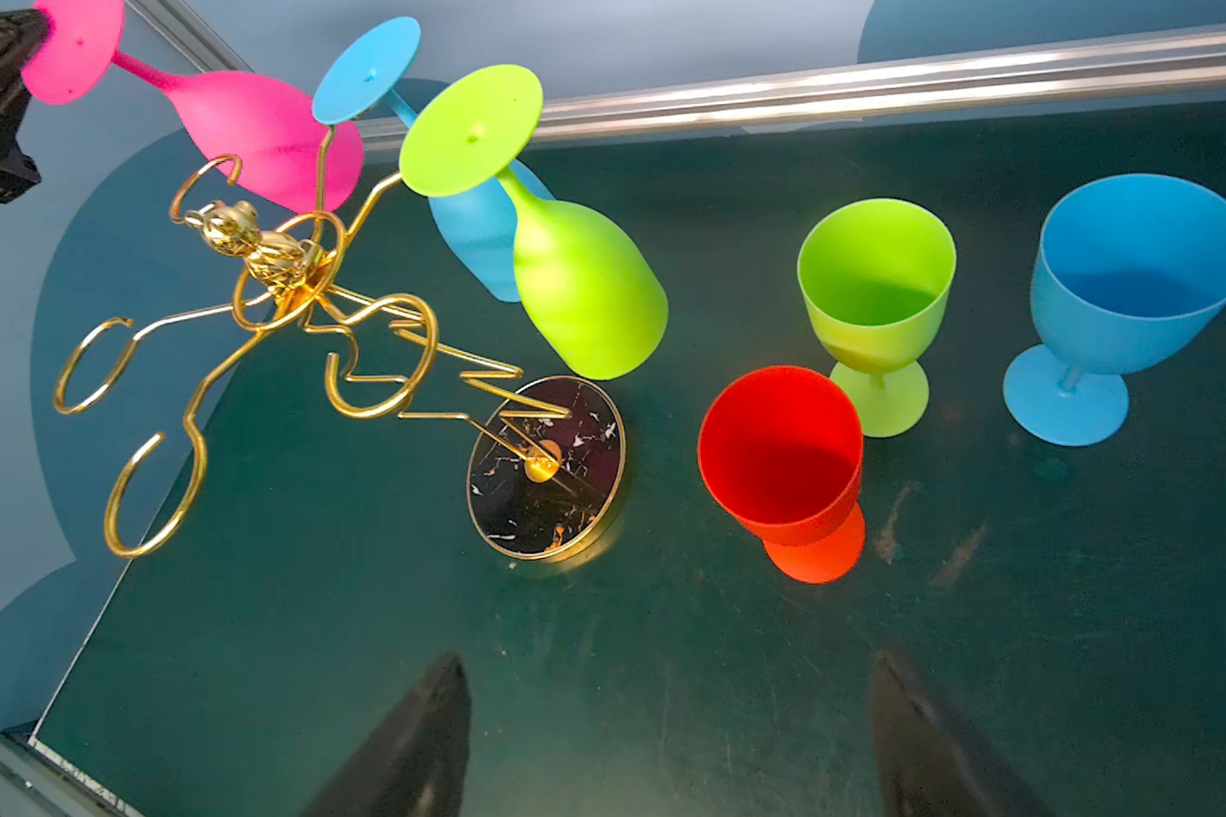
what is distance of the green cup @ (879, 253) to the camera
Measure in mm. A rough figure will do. About 373 mm
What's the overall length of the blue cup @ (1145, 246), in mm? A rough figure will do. About 178 mm
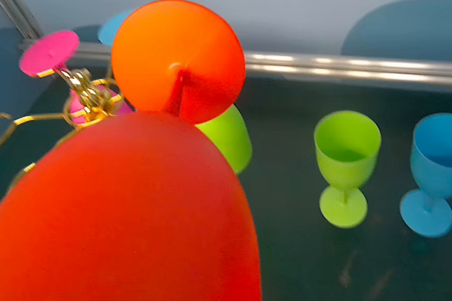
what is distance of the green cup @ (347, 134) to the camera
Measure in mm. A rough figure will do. About 507 mm
